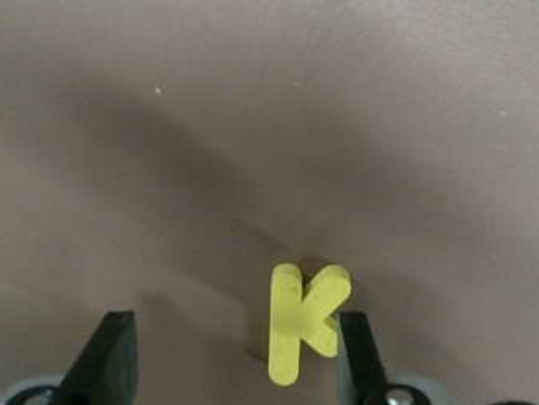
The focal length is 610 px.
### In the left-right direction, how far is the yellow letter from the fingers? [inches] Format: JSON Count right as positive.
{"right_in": 0.7}

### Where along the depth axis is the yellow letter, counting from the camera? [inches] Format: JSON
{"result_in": 6.7}

